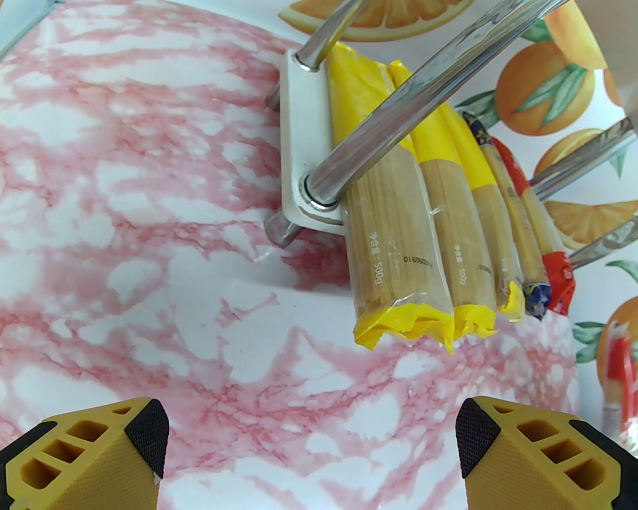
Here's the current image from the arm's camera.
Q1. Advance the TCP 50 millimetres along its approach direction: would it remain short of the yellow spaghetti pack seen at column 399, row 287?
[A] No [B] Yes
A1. B

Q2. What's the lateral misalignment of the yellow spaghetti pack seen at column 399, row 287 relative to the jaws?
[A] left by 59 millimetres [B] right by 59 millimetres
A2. B

